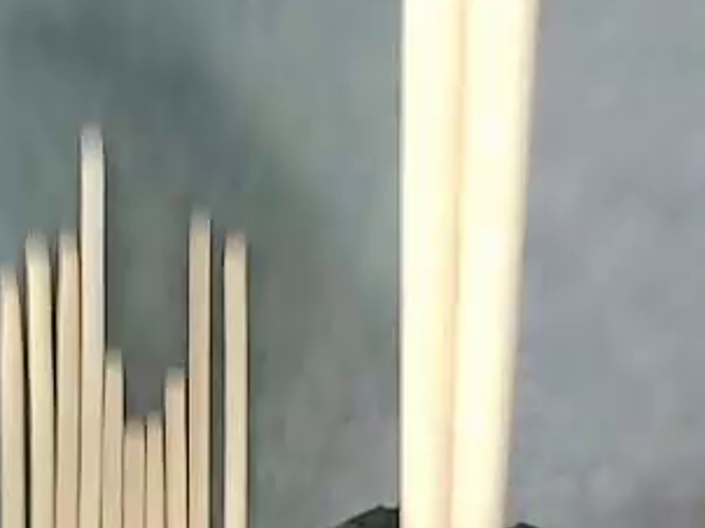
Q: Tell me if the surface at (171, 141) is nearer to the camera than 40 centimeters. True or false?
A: True.
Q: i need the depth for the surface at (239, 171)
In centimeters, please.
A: 31.0 centimeters.
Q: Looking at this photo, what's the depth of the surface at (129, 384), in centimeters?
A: 29.8 centimeters.
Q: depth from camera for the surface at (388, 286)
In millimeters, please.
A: 306 millimeters.
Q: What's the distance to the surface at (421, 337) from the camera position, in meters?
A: 0.116 meters.
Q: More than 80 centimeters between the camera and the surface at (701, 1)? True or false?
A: False.
